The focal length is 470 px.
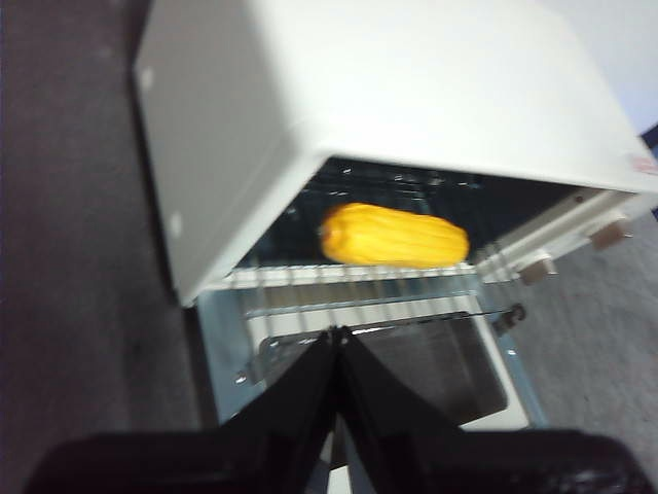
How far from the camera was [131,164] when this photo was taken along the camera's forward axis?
1.196 feet

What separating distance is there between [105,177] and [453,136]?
0.848 ft

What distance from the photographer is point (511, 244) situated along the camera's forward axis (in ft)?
1.386

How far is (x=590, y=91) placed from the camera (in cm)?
38.2

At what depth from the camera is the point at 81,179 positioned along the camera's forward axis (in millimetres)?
338

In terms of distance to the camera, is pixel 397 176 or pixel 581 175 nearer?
pixel 581 175

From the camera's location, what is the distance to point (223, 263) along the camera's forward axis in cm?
26.0

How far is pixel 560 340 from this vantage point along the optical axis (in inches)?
21.96

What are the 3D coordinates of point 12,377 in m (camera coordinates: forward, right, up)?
(0.263, -0.182, -0.073)

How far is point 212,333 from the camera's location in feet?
1.098

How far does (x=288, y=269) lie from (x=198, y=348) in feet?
0.274

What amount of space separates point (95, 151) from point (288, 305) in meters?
0.186

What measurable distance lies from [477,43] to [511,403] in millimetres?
297

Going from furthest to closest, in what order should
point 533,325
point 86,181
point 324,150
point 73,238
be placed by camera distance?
point 533,325
point 86,181
point 73,238
point 324,150

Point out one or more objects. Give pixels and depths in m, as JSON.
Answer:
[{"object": "corn", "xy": [393, 237], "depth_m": 0.287}]

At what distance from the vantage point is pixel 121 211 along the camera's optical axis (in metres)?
0.343

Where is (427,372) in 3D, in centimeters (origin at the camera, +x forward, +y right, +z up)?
(42.3, 8.1, -11.3)

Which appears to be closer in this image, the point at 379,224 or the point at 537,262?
the point at 379,224
